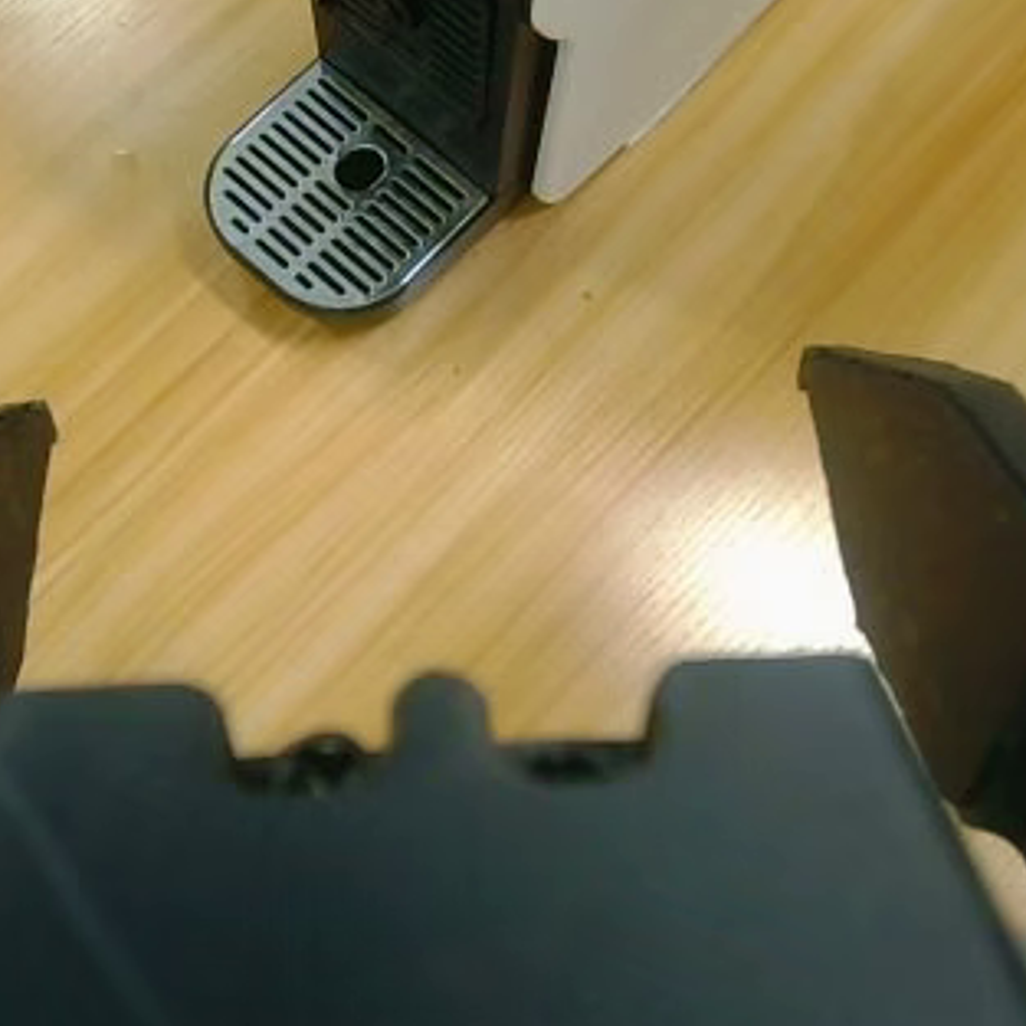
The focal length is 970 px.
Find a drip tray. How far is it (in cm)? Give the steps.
Position in the image: (332, 201)
Opposite edges: (244, 130), (425, 276)
Span in the image = sqrt((425 - 244)^2 + (276 - 130)^2) = 233 px
Physical span: about 8.3 cm
Depth = focal length * physical span / span in the image = 970 * 8.3 / 233 = 34.6 cm
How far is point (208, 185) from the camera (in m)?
0.336
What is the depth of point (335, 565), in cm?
32.8
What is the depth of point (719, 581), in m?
0.328
